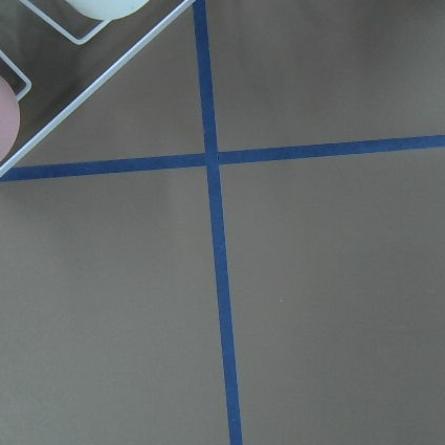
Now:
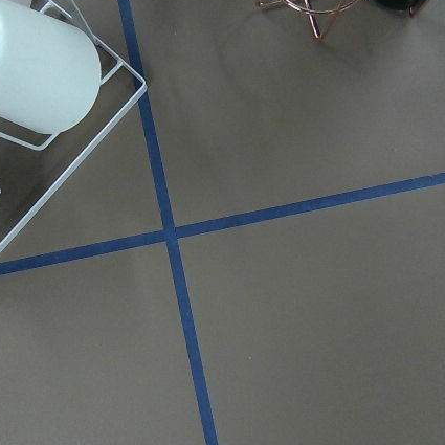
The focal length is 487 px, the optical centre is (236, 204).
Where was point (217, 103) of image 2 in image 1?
[280, 19]
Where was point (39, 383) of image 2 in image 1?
[54, 300]
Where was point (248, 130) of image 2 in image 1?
[311, 54]
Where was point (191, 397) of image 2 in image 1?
[214, 333]
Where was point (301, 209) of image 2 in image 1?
[355, 150]
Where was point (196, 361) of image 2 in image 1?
[223, 297]
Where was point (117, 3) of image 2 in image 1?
out of view
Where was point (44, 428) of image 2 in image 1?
[55, 347]
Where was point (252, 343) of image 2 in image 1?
[285, 286]
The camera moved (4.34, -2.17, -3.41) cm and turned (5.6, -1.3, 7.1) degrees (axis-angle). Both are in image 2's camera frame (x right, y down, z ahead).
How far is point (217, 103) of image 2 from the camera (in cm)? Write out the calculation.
Same point in image 1: (280, 19)
Lens distortion: small
Without the rotation = (280, 19) rotated by (-5.6, 1.3, -7.1) degrees = (270, 67)
Disparity in x = 270 - 217 = 53 px
Pixels from centre = 270 - 236 = 34 px
Depth = (focal length * move right - pixels from centre * move ahead) / disparity = (487 * 4.34 - 34 * (-3.41)) / 53 = (2113.58 - (-115.94)) / 53 = 2229.52 / 53 = 42.1 cm
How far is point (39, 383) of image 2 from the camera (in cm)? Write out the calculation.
Same point in image 1: (54, 300)
Lens distortion: small
Without the rotation = (54, 300) rotated by (-5.6, 1.3, -7.1) degrees = (78, 371)
Disparity in x = 78 - 39 = 39 px
Pixels from centre = 78 - 236 = -158 px
Depth = (focal length * move right - pixels from centre * move ahead) / disparity = (487 * 4.34 - (-158) * (-3.41)) / 39 = (2113.58 - 538.78) / 39 = 1574.8 / 39 = 40.4 cm
